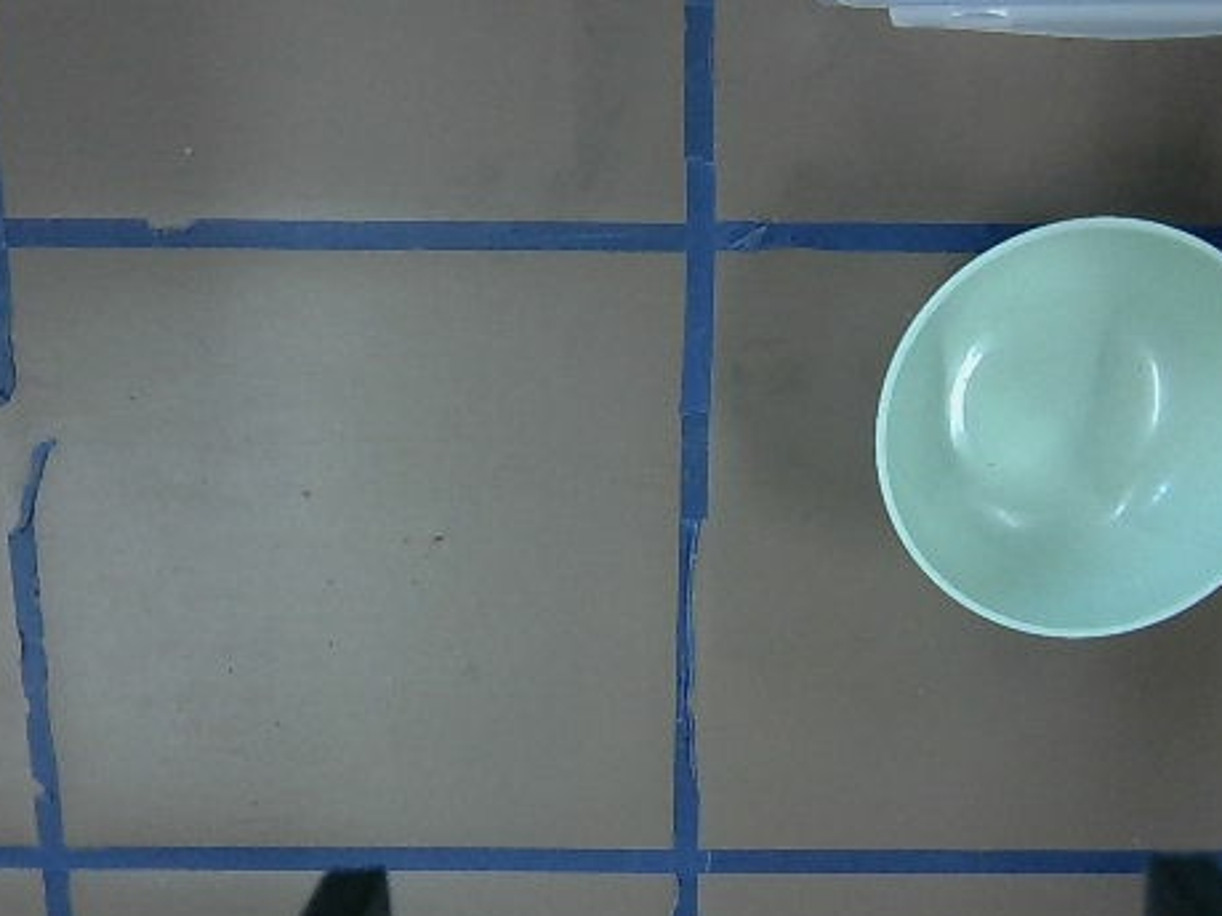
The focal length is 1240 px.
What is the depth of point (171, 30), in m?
0.415
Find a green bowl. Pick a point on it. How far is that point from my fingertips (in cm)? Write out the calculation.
Where the fingertips would meet: pixel (759, 888), depth ≈ 16.0 cm
Green bowl: pixel (1092, 408), depth ≈ 44.2 cm
Forward = object depth − fingertip depth = 44.2 − 16.0 = 28.2 cm
Right of the fingertips ≈ 13.9 cm
Down from the fingertips ≈ -7.0 cm
Straight-line distance = √(forward² + right² + down²) = √(28.2² + 13.9² + (-7.0)²) = 32.2 cm
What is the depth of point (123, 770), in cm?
47.5
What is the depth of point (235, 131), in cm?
42.2
